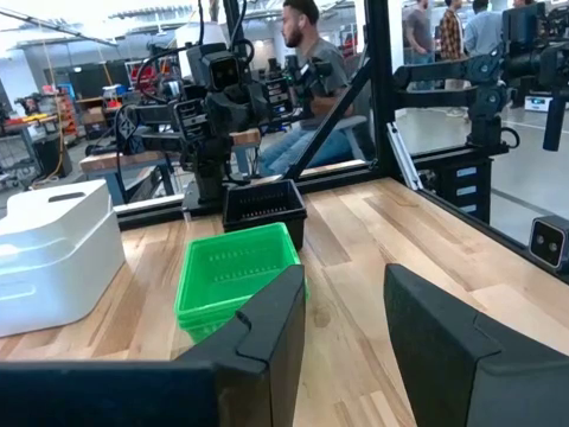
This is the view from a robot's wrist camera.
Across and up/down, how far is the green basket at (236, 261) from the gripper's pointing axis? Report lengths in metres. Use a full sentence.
In the gripper's own frame, pointing the fingers straight at the green basket at (236, 261) calls for a shift of 0.107 metres to the left and 0.156 metres down.
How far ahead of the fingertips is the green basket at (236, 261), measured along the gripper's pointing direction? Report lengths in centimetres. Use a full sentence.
The approach depth from the fingertips to the green basket at (236, 261) is about 32.5 centimetres.
